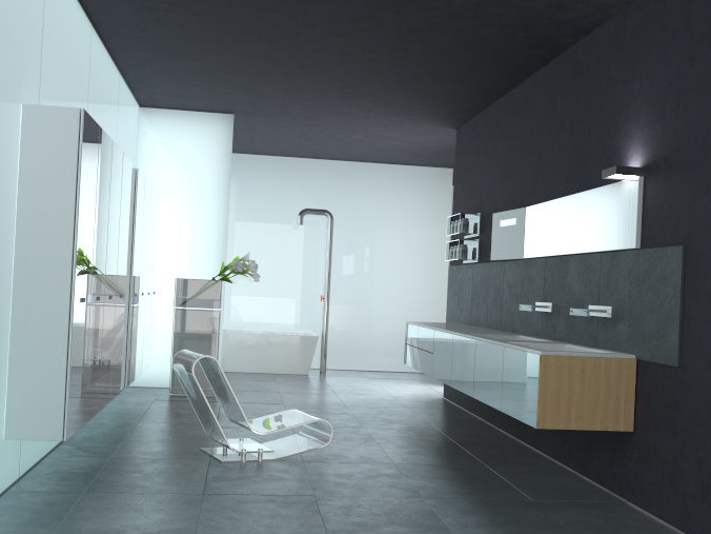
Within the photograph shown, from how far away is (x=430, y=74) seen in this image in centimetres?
995

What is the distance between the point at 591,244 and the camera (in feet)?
25.2

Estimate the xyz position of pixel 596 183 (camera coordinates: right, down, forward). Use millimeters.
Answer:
(2017, -694, 7751)

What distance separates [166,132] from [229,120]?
862mm

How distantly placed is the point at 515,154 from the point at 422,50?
1849mm

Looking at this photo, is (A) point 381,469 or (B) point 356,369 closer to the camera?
(A) point 381,469

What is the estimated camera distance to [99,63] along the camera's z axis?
9.26 meters

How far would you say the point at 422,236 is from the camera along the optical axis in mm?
17025

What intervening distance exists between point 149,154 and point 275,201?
4.25m

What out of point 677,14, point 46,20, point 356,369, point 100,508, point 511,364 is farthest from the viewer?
point 356,369

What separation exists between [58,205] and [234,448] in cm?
264

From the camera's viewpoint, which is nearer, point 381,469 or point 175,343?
point 381,469

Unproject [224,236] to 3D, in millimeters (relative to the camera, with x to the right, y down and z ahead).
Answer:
(-1785, -415, 12791)

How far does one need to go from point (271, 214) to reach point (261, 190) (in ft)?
1.53

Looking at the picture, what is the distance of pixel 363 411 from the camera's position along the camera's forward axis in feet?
36.9

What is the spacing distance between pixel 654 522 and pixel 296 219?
37.1ft

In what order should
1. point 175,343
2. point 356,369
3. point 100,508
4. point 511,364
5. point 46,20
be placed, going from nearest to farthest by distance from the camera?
point 100,508 → point 46,20 → point 511,364 → point 175,343 → point 356,369

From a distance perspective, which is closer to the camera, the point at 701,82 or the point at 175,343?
the point at 701,82

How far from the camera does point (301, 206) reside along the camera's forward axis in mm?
16766

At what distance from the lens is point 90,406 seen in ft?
23.6

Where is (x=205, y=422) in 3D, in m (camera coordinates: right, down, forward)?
(-1.27, 1.33, 7.95)

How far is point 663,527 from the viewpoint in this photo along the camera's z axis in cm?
607

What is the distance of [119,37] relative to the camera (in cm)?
915
